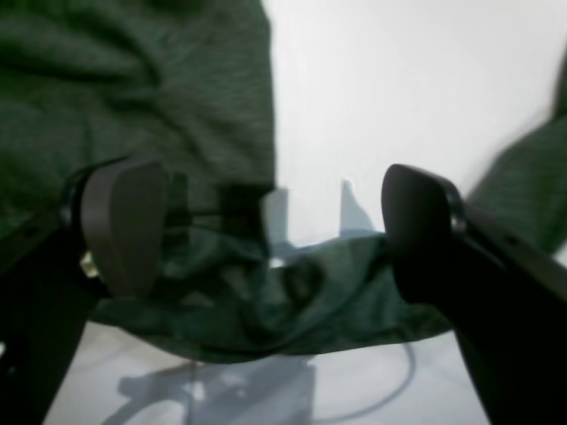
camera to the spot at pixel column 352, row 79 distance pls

Somewhere near 16.9 centimetres.

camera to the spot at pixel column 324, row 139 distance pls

Somewhere near 17.6 centimetres.

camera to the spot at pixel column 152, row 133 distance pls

Somewhere near 16.9 centimetres.

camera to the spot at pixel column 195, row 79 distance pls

Somewhere near 16.3 centimetres.

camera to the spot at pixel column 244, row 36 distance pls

Somewhere near 16.1 centimetres.

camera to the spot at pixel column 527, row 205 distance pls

Somewhere near 17.8 centimetres.

